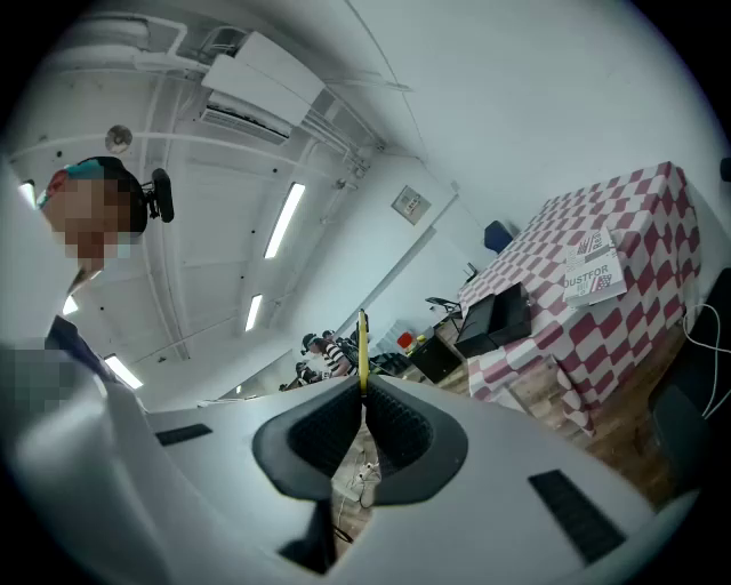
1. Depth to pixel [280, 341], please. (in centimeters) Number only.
472.0
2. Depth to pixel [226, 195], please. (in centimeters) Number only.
177.2
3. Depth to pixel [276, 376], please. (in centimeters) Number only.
416.0
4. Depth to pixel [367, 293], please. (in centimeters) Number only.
356.9
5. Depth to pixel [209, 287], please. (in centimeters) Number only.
249.2
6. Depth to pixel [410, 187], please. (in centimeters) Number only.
264.5
